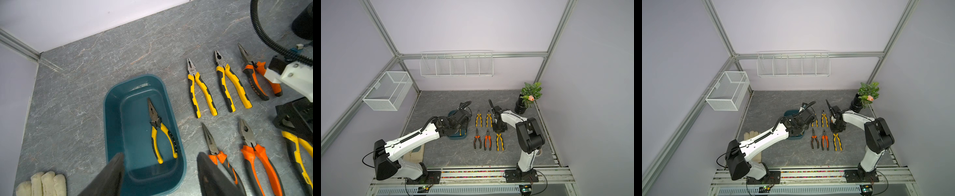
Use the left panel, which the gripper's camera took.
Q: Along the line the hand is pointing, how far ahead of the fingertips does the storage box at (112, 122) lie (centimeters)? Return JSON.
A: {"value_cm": 16.4}
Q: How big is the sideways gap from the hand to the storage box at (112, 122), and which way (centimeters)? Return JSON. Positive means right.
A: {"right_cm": -11.9}
